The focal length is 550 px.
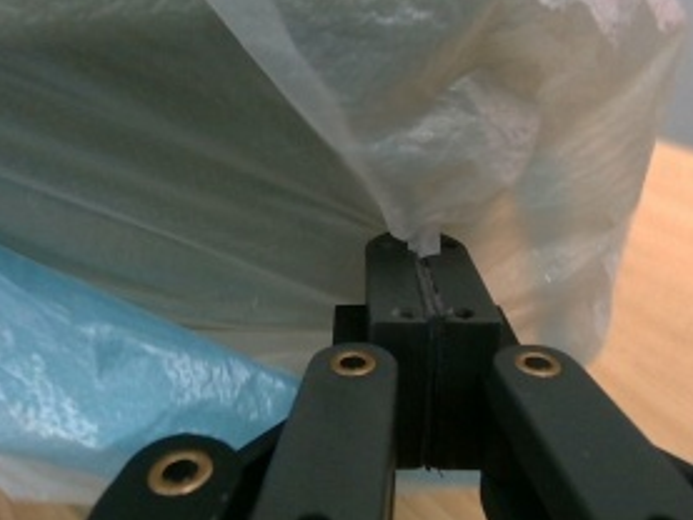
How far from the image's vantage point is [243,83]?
0.098m

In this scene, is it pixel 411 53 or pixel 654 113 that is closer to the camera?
pixel 411 53

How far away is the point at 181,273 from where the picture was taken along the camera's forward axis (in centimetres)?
14.7

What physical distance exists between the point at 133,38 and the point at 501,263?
0.303 feet

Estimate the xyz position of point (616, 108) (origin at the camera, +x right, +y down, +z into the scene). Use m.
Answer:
(0.059, -0.033, 0.116)

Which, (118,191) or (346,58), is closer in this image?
(346,58)

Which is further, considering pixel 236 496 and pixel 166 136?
pixel 166 136

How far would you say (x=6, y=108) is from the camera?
0.340 feet

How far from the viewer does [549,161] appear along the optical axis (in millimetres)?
115

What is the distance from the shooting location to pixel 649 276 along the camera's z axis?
315 millimetres

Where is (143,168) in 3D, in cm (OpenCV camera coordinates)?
(-4.3, -2.0, 11.7)

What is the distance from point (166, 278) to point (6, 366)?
4.0 centimetres

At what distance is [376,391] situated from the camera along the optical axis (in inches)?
2.61

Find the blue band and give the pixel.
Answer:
(23, 358)

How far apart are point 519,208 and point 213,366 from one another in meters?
0.082

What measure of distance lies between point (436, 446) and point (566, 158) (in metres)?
0.070

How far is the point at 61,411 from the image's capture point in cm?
12.7

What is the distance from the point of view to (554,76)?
10.0 centimetres
